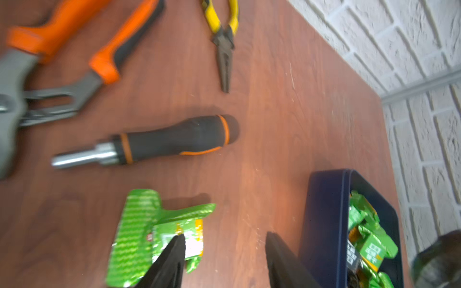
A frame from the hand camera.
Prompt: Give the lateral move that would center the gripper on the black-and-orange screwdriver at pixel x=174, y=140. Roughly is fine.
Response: Left: 5 cm

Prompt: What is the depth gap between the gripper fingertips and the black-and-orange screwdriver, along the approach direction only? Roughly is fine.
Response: ~7 cm

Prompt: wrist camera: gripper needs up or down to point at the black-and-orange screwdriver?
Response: Up

